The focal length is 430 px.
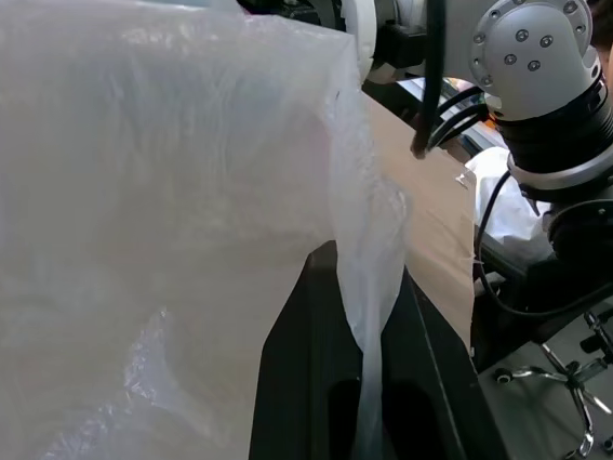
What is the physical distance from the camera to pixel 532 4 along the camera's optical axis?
187 mm

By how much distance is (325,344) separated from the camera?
0.202 feet

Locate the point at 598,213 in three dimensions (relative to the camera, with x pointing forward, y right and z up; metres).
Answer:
(0.253, 0.176, 0.010)

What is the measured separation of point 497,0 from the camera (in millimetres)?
189

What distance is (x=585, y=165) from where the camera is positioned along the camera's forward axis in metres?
0.241

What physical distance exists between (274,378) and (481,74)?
0.203 m

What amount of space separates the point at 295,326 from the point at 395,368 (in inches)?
0.63

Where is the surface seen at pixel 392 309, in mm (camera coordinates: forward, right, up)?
(67, 14, -12)

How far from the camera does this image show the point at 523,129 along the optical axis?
0.238 meters

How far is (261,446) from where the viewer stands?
53 millimetres

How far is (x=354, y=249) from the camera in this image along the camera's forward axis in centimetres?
6.7

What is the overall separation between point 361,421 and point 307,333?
1.4 centimetres

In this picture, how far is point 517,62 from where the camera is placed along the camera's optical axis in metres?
0.202

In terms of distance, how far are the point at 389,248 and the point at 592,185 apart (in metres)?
0.242

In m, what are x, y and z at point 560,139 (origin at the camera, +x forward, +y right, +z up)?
(0.233, 0.141, 0.051)

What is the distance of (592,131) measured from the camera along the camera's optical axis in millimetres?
227

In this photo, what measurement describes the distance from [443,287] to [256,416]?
27.3 centimetres
